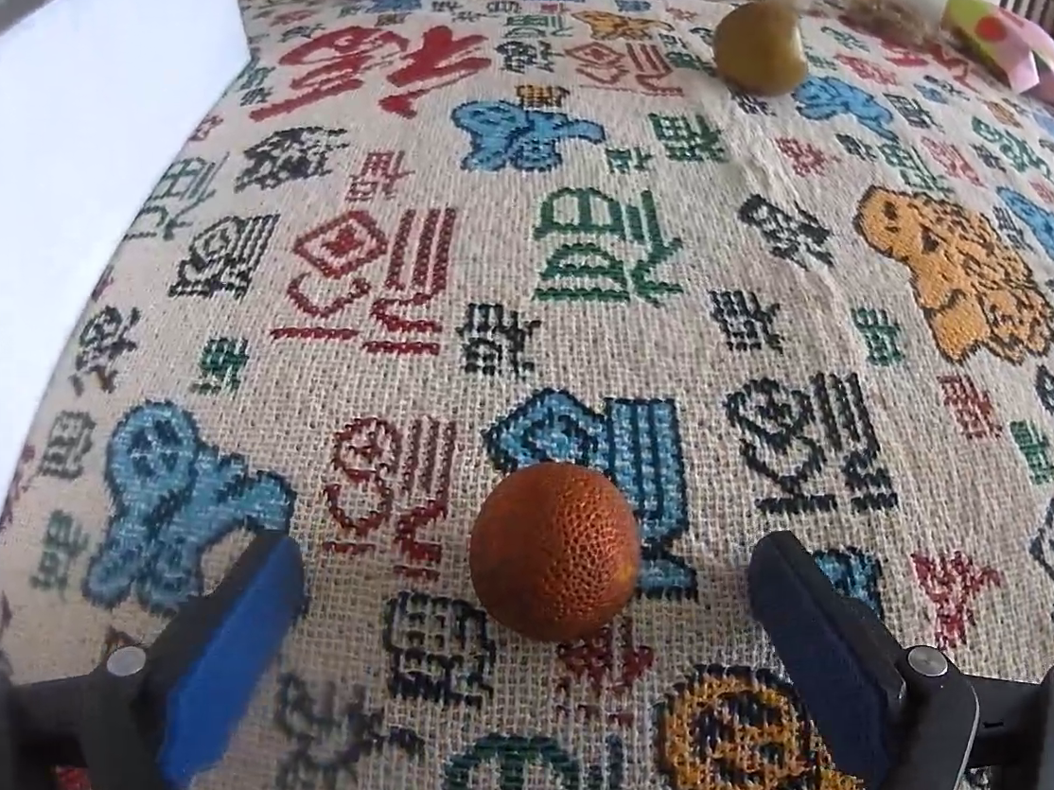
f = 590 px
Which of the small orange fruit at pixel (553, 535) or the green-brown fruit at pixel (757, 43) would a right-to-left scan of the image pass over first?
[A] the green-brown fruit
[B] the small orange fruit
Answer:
[A]
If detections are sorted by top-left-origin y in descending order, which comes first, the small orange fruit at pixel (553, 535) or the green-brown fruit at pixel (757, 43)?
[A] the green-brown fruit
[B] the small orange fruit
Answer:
[B]
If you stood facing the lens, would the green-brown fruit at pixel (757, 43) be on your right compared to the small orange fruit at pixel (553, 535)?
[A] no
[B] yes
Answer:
[A]
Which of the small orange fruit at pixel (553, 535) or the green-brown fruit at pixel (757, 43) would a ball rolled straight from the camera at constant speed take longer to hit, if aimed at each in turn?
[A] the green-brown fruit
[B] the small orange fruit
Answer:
[A]
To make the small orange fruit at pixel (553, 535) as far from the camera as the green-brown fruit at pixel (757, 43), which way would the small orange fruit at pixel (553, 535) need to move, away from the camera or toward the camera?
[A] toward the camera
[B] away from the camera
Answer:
[B]
